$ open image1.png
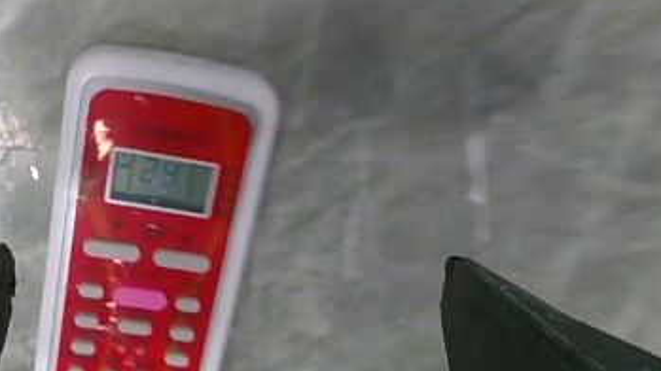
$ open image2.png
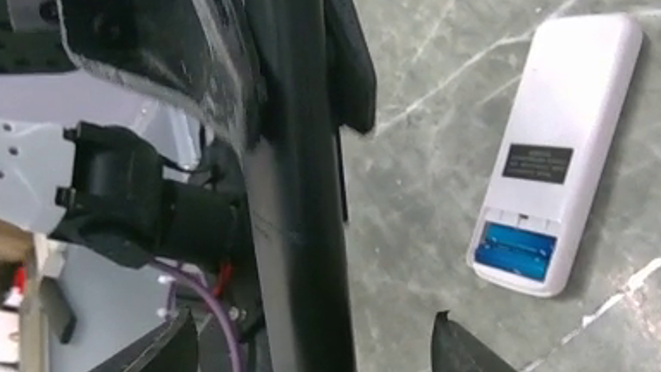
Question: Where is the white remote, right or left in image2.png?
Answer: right

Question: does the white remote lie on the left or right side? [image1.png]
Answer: left

